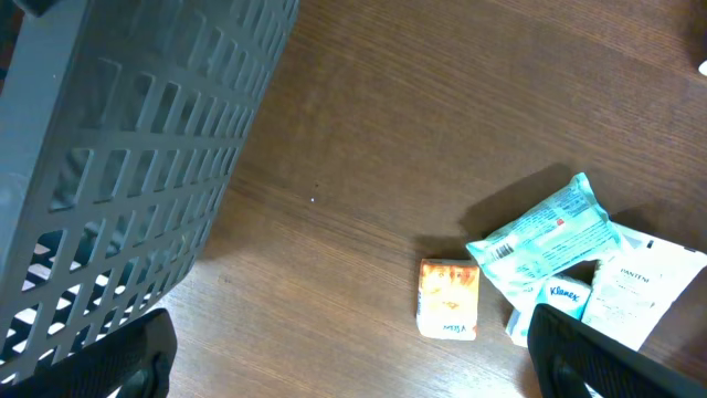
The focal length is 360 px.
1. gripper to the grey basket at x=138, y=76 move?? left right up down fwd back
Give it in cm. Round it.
left by 9 centimetres, up by 5 centimetres, forward by 9 centimetres
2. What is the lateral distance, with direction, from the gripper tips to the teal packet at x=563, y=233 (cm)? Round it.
right by 19 centimetres
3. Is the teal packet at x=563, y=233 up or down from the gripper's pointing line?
down
